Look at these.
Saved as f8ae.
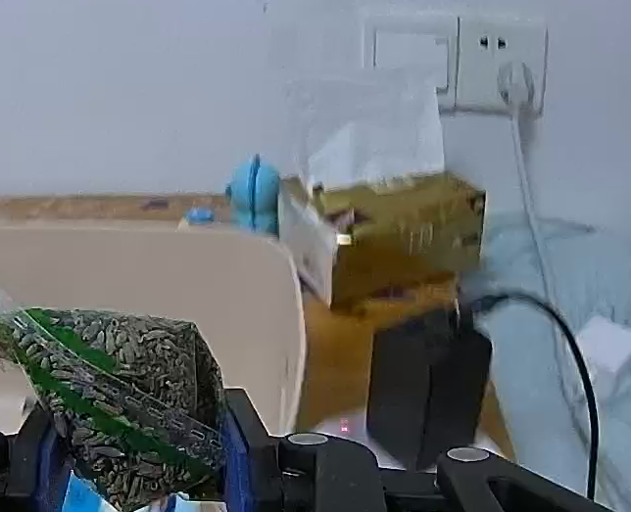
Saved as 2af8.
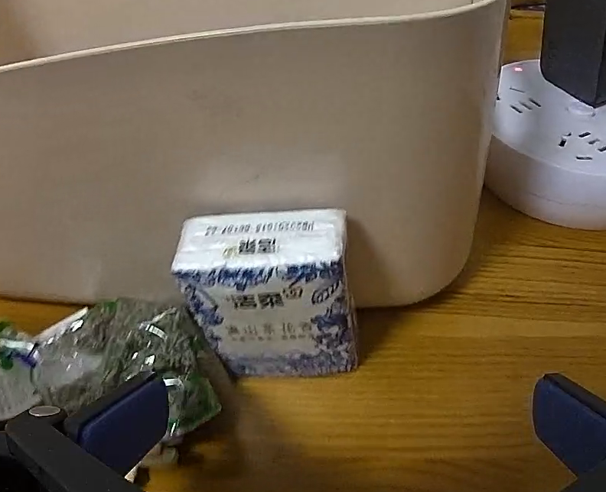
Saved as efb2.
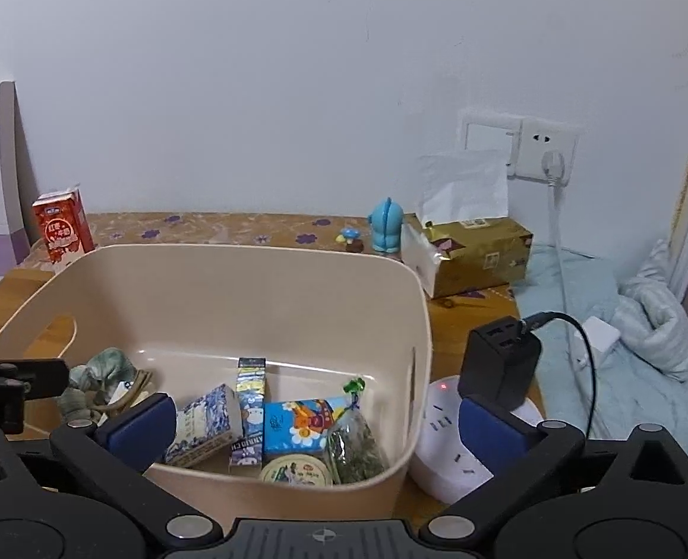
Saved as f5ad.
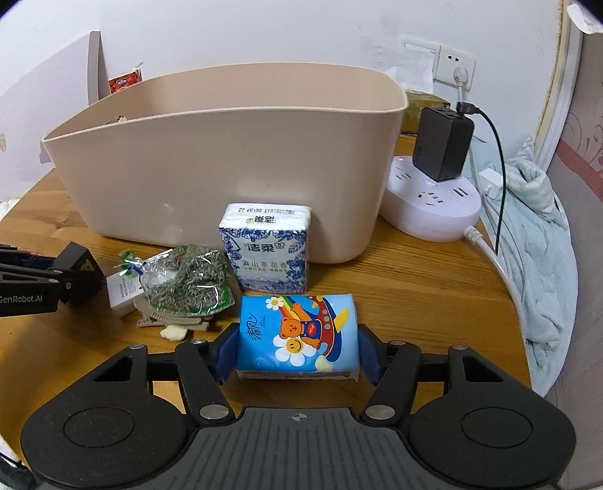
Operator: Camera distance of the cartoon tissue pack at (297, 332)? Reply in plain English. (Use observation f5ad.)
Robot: Looks like 5.2 inches.
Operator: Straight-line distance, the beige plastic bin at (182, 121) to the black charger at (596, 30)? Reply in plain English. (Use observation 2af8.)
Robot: approx 7.7 inches
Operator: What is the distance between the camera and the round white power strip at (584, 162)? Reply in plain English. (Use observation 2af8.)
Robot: Depth: 8.7 inches.
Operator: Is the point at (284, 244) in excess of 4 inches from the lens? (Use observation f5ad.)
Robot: yes
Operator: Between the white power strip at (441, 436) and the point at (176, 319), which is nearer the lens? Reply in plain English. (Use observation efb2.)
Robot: The white power strip at (441, 436).
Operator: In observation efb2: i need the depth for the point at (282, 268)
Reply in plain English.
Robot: It's about 14.2 inches away.
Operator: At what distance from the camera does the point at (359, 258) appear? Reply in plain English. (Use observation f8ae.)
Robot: It's about 20.4 inches away.
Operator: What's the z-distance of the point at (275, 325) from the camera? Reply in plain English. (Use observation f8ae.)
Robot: It's about 14.0 inches away.
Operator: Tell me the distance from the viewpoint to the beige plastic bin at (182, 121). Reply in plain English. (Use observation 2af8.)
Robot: It's about 5.8 inches away.
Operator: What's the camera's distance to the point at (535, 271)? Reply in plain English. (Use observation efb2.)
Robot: That's 23.7 inches.
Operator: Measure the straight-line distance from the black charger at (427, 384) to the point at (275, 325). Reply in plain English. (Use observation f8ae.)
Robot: Looks like 3.3 inches.
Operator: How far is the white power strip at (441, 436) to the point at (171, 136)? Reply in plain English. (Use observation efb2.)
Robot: Just about 23.9 inches.
